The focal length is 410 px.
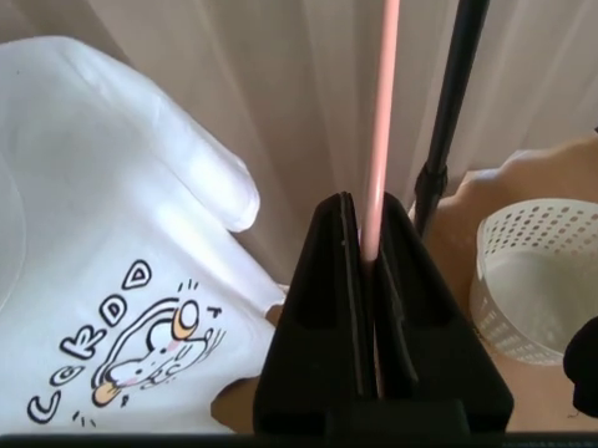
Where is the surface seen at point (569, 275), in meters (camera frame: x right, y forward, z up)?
(0.769, 1.107, -0.147)

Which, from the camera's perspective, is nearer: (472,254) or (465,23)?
(465,23)

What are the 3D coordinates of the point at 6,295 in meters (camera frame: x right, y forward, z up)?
(-0.215, 0.315, -0.053)

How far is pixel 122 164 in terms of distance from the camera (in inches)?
17.05

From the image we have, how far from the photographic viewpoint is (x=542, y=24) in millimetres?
758

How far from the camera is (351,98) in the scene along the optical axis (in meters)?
0.732

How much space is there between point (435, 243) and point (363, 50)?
77.1cm

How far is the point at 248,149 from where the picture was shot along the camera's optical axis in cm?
70.7

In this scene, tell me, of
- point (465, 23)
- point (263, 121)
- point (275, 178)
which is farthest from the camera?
point (275, 178)

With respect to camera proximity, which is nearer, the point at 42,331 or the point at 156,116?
the point at 42,331

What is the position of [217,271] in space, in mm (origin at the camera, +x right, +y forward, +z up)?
(-122, 623, -72)

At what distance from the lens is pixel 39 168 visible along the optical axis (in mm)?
360

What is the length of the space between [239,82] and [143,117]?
0.699 ft

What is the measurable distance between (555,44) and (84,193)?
939mm

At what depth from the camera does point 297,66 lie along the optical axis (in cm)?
60.6

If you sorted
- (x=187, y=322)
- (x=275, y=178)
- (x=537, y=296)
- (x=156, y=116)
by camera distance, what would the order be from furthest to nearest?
1. (x=537, y=296)
2. (x=275, y=178)
3. (x=187, y=322)
4. (x=156, y=116)

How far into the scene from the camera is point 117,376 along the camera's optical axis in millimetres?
448

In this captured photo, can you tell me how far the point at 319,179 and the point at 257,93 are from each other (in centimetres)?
30.1

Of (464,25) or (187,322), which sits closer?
(464,25)

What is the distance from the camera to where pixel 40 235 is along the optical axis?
352 mm

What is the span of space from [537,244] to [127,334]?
1.088m

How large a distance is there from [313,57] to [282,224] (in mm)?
435

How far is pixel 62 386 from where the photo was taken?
0.371 meters
